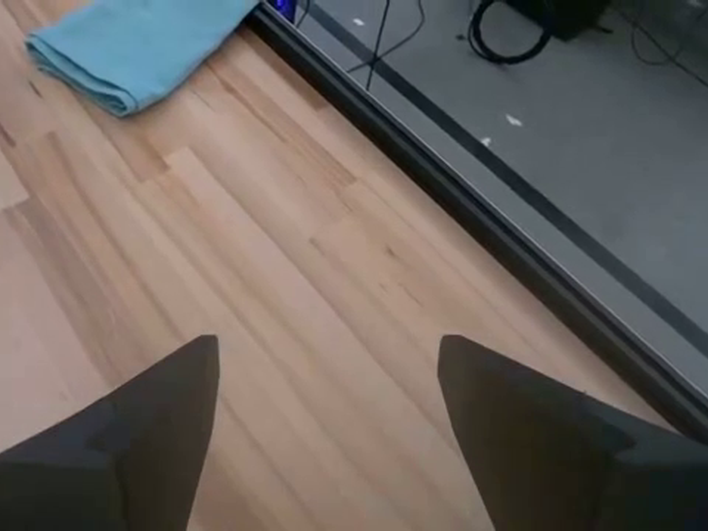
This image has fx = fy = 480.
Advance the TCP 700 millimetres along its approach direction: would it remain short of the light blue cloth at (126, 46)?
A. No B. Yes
A.
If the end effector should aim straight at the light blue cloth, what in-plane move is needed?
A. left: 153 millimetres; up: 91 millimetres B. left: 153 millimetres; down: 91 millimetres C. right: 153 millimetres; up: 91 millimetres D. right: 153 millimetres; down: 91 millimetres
A.
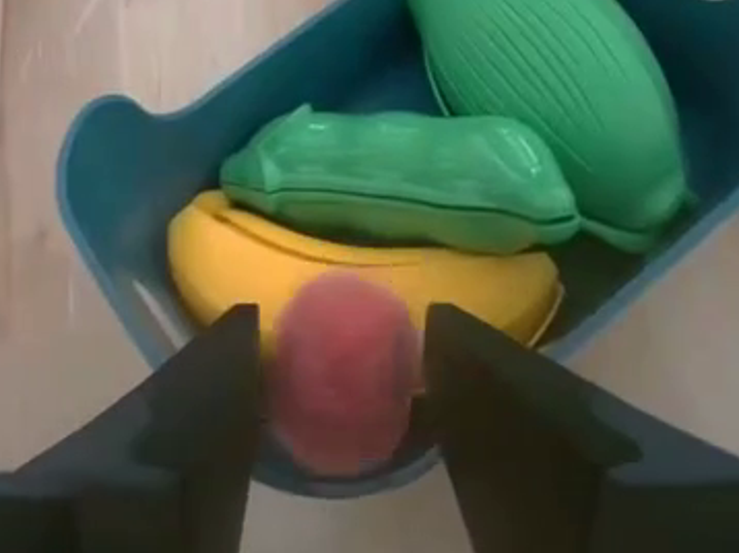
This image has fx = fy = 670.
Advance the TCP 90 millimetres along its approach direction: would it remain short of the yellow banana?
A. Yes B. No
B.
